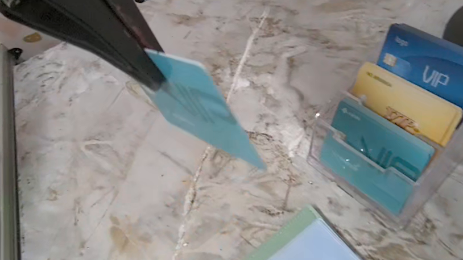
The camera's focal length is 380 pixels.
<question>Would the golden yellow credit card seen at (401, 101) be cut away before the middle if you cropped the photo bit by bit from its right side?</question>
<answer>yes</answer>
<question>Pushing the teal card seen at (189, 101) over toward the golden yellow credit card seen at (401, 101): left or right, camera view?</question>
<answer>right</answer>
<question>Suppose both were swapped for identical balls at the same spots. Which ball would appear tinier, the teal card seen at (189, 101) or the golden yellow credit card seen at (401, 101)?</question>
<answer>the golden yellow credit card</answer>
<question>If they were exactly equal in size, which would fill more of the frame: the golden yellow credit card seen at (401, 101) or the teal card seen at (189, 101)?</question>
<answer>the teal card</answer>
